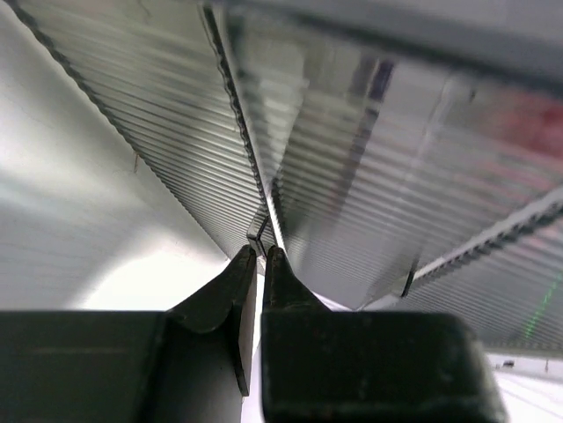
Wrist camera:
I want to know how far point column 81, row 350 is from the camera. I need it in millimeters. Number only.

32

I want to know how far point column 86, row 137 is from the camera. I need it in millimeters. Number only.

106

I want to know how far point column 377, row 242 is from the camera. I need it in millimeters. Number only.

122

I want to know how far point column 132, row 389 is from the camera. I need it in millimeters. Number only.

32

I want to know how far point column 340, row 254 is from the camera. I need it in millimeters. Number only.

146

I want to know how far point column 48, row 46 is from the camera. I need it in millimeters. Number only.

85

